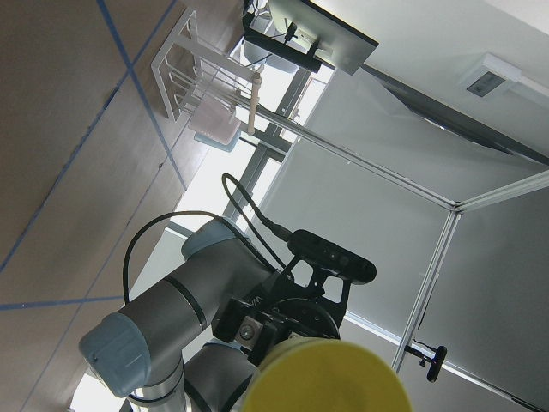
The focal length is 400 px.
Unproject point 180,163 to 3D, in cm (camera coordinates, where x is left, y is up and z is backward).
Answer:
(27.3, 13.0, -115.5)

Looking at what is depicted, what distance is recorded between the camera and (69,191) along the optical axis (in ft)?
2.012

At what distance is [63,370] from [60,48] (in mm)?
869

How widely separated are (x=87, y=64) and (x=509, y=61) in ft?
8.465

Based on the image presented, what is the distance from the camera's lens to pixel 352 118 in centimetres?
303.5

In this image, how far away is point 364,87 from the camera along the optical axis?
3.088 meters

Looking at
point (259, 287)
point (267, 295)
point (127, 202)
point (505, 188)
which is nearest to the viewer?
point (267, 295)

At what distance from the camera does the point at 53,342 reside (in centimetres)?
85.7

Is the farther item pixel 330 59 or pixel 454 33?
pixel 454 33

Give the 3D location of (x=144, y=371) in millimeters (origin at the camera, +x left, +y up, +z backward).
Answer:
(132, -165, -403)

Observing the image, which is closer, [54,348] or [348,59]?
[54,348]

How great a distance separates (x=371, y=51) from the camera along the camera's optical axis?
3.440 feet

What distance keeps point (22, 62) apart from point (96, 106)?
17.3 centimetres

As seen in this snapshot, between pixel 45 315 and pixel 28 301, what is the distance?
0.339ft

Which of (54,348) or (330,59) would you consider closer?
(54,348)

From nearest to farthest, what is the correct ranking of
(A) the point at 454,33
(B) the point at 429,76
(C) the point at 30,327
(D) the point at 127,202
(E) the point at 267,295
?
(E) the point at 267,295 → (C) the point at 30,327 → (D) the point at 127,202 → (A) the point at 454,33 → (B) the point at 429,76

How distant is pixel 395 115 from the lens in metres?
3.074

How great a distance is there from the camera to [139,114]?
0.725 m

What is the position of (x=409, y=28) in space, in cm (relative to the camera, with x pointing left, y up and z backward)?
(-84.9, 113.2, -251.1)

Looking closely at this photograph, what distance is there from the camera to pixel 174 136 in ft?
3.233

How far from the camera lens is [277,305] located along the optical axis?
362 millimetres

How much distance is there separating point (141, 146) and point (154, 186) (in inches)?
8.88

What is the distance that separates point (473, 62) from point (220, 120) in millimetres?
2355
